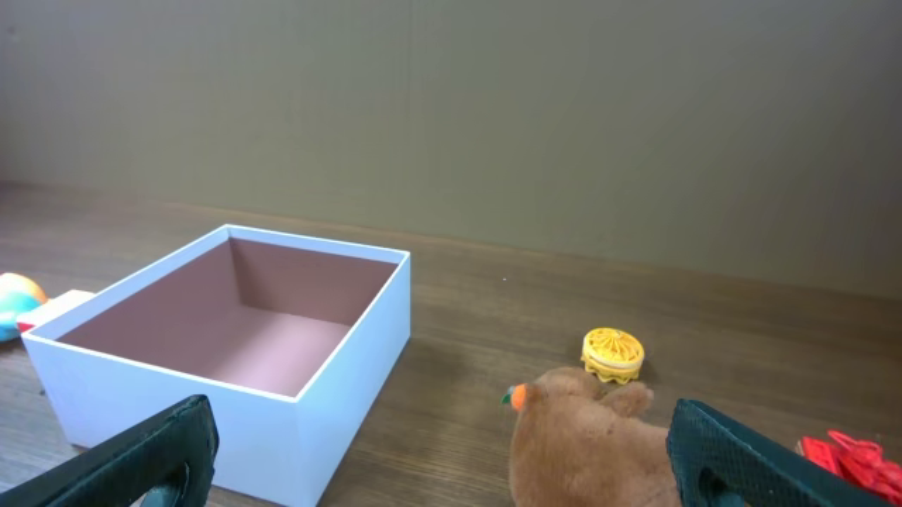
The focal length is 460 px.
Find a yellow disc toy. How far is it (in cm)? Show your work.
Pixel: (612, 358)
Edges: (582, 350), (641, 360)
Span in pixels = √((641 − 582)² + (360 − 350)²) = 60 px
Real span ≈ 4.9 cm
Depth = focal length × real span ÷ span in pixels = 460 × 4.9 ÷ 60 = 37.6 cm
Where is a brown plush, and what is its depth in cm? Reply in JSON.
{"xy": [589, 459], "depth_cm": 23.0}
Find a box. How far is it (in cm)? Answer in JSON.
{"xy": [258, 321], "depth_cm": 45.2}
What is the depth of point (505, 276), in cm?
55.8
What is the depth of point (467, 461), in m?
0.314
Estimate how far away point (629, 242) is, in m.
0.599
